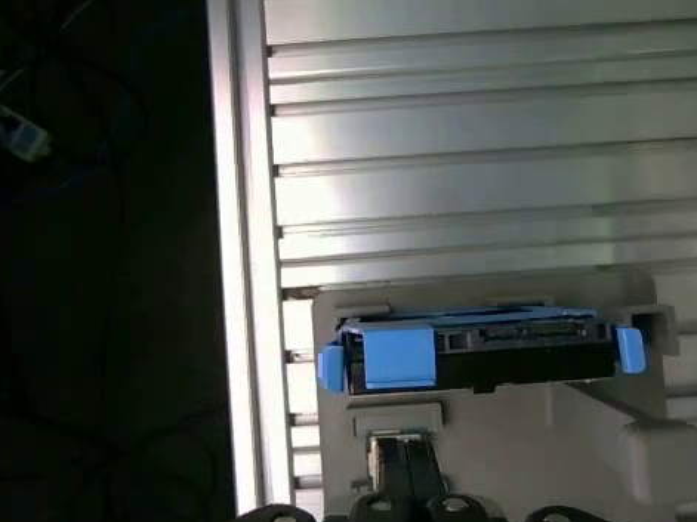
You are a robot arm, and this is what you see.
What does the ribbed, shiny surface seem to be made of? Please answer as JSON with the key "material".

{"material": "metal"}

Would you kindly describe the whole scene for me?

A black and blue part rests in a grey moulded holder on a shiny, ribbed surface. Dark gripper parts reach in from the bottom edge of the view. The area to the left is in deep shadow, with some cables faintly visible.

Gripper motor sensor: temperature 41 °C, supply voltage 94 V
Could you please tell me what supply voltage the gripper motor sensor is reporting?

The gripper motor sensor reports a supply voltage of 94 V.

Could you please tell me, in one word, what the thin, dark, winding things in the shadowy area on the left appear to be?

Cables

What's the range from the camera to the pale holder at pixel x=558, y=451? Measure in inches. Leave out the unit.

14.2

